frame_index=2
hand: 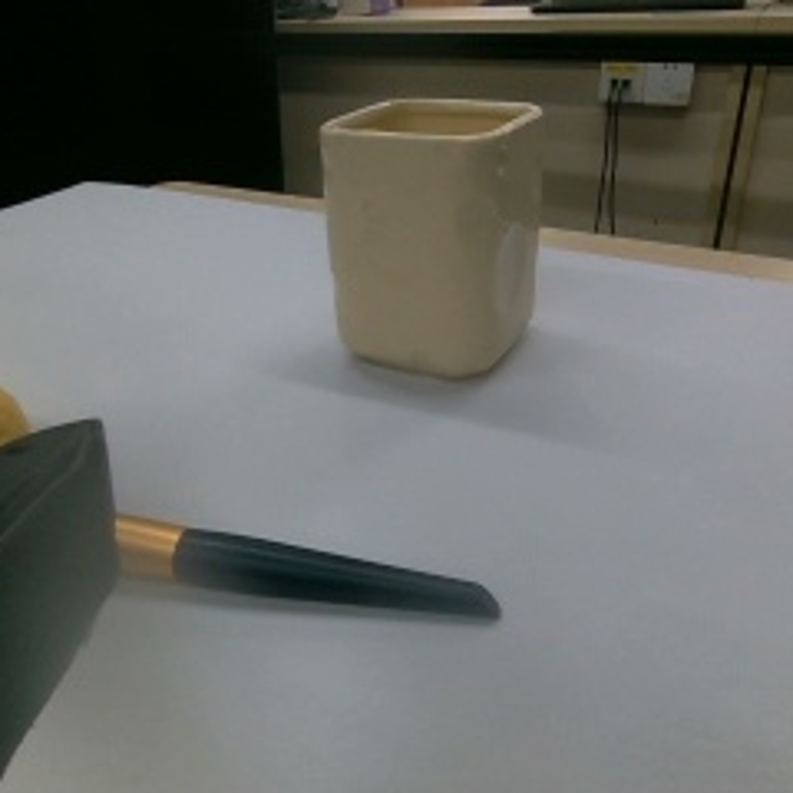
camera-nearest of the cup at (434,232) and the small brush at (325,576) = The small brush
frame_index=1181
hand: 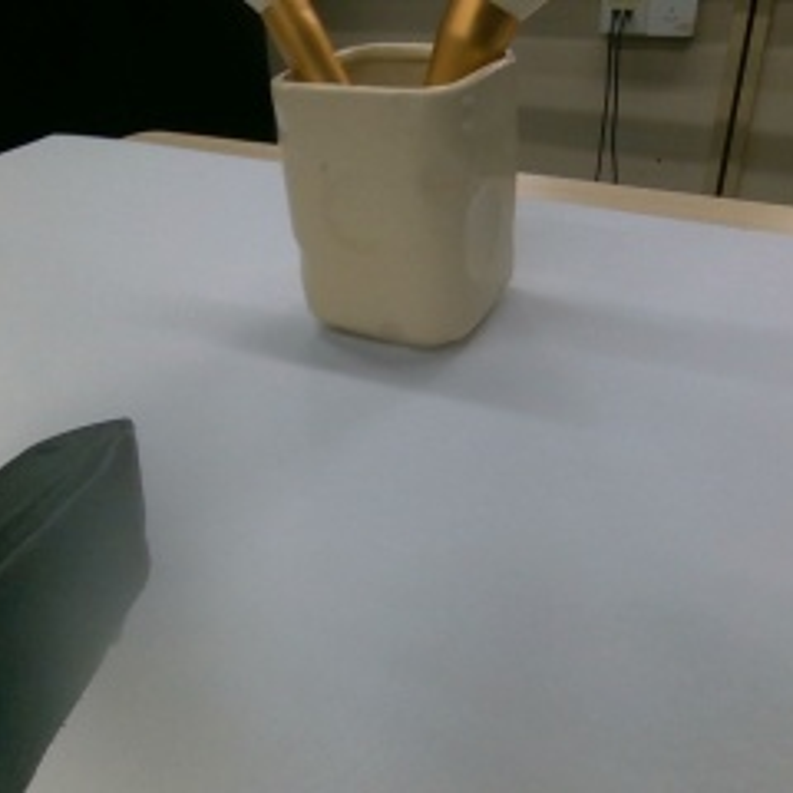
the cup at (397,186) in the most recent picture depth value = 265 mm
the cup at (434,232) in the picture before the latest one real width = 94 mm
